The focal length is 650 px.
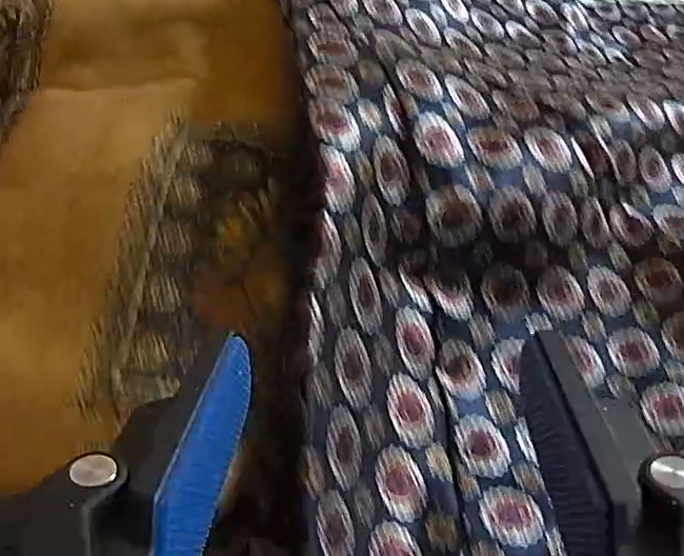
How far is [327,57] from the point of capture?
18.6 centimetres

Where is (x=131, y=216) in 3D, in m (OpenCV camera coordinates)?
(-0.054, -0.015, 0.160)

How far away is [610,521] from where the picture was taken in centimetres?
7.0

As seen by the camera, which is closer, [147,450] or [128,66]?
[147,450]

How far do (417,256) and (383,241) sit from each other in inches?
0.41

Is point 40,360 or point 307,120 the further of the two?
point 307,120

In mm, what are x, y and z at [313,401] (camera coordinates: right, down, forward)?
(-7, 27, 142)

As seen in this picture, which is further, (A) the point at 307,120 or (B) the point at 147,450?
(A) the point at 307,120

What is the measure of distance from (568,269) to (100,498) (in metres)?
0.147

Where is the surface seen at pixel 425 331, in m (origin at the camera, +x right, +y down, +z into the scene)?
(0.021, 0.014, 0.164)

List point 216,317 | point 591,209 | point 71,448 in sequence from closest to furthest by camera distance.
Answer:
point 71,448 → point 216,317 → point 591,209

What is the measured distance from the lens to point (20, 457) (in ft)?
0.405

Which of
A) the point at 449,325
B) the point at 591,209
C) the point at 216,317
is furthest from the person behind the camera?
the point at 591,209

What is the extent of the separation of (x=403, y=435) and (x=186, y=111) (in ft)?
0.365

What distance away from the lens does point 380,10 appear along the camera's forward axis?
0.207 meters

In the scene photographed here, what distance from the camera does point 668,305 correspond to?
17.9cm

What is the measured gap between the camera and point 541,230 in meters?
0.180

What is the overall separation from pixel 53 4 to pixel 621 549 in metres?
0.229

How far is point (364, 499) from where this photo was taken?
0.453ft

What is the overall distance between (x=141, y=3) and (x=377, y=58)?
3.42 inches

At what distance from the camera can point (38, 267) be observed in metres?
0.153

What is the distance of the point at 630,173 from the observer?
19.8 centimetres

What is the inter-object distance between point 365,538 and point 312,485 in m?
0.017
